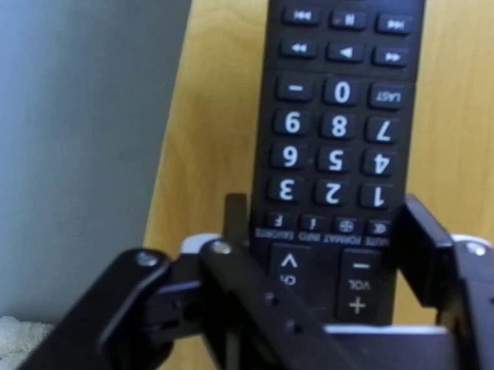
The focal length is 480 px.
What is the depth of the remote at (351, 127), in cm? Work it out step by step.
True span ≈ 4.9 cm
Edges: (258, 118), (410, 133)
Span in the image = √((410 - 258)² + (133 - 118)²) = 153 px
Distance = focal length × true span / span in the image = 480 × 4.9 / 153 = 15.4 cm
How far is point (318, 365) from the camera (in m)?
0.076
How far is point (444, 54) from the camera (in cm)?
20.8
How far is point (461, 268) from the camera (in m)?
0.115
